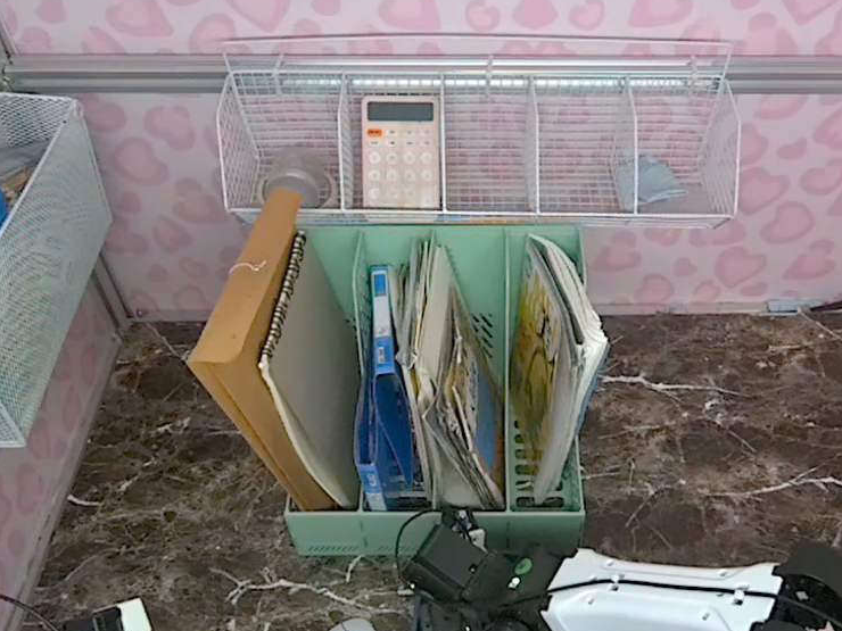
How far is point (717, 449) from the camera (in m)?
1.078
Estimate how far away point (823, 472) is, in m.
1.058
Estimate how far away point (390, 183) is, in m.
0.963
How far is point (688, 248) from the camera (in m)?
1.196
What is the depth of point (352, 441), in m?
0.887
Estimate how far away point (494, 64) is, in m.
0.961
